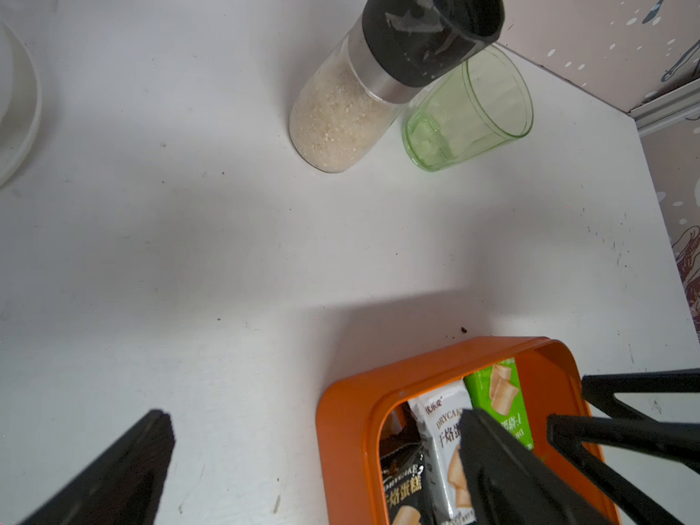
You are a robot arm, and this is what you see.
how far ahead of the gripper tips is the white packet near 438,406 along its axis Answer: 68 mm
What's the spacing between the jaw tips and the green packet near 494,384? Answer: 185 mm
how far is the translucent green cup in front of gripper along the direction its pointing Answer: 169 mm
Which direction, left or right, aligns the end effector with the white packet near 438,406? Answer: right
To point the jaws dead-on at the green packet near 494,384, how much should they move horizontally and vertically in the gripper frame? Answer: 127 mm to the right / 96 mm down
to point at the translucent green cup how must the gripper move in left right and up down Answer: 109 mm to the right / 67 mm up
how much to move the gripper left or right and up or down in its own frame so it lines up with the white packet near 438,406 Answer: 75 mm to the right / 83 mm down
